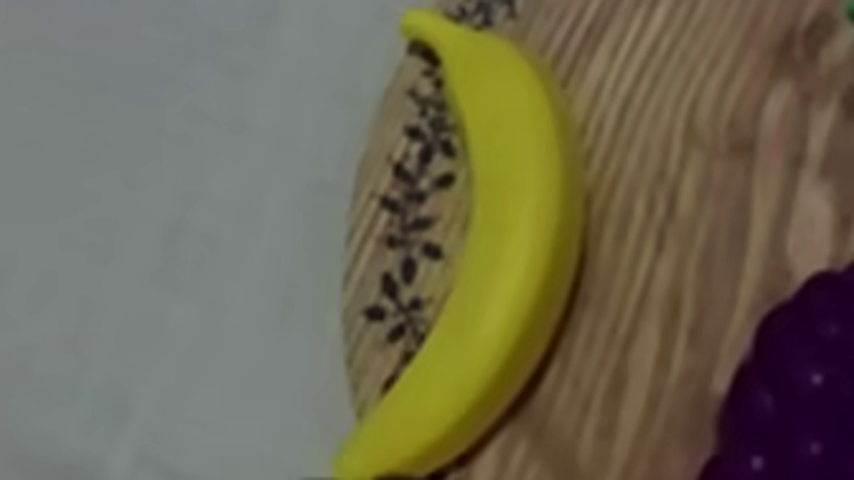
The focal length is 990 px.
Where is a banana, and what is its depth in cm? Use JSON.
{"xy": [453, 394], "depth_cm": 29.2}
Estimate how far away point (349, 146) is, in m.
0.37
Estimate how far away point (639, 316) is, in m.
0.31
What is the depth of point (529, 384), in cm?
31.8
